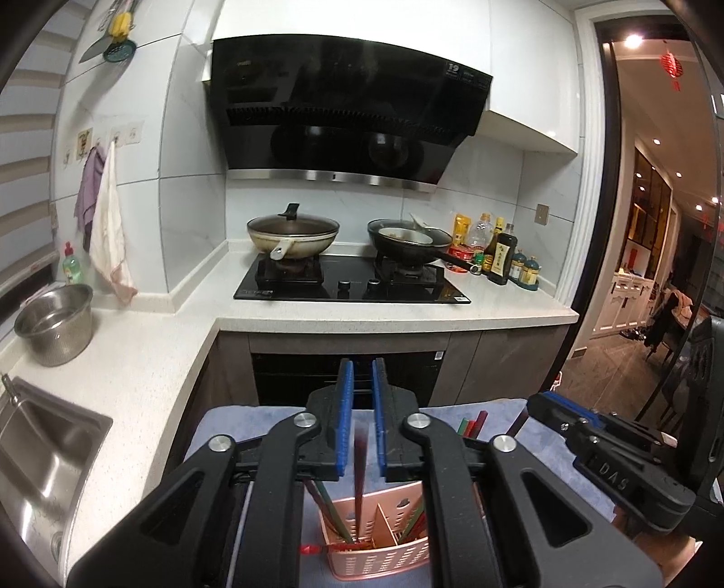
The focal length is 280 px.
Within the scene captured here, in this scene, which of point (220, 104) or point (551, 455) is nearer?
point (551, 455)

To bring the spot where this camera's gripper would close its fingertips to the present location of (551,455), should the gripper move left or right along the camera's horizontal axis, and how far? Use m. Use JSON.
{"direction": "right", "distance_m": 0.366}

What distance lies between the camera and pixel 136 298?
0.587m

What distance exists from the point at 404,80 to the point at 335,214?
65.8cm

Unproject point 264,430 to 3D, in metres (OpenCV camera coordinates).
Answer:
(-0.175, 0.246, 0.434)

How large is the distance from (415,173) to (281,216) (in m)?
0.580

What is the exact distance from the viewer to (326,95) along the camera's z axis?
0.697 metres

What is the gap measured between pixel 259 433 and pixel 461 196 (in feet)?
4.228

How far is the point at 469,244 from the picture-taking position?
4.262 ft

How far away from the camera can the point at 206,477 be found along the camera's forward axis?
5.5cm

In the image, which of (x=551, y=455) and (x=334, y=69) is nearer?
(x=551, y=455)

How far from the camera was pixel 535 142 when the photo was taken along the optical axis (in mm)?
934

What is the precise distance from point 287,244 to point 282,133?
486 millimetres

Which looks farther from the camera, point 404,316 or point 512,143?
point 512,143

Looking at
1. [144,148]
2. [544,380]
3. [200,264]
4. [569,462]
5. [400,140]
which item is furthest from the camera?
[544,380]

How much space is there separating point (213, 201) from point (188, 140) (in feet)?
1.119

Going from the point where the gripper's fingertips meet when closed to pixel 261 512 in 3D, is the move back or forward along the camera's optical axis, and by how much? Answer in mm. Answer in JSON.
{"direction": "back", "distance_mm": 84}

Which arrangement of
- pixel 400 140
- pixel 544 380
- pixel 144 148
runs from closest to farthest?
pixel 144 148 < pixel 400 140 < pixel 544 380

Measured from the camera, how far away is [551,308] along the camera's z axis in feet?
3.143

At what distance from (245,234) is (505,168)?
134.0 cm

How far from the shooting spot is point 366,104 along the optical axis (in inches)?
28.93

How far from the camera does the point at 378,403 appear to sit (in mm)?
95

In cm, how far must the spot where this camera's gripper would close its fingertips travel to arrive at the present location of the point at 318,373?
72.1

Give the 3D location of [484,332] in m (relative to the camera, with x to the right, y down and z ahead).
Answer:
(0.403, 0.127, 0.854)

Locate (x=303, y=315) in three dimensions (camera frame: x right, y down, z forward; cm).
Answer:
(-15.5, 5.6, 72.7)

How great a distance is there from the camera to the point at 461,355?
34.64 inches

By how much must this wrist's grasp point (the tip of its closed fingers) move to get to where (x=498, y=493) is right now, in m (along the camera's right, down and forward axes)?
(0.037, 0.019, -0.076)
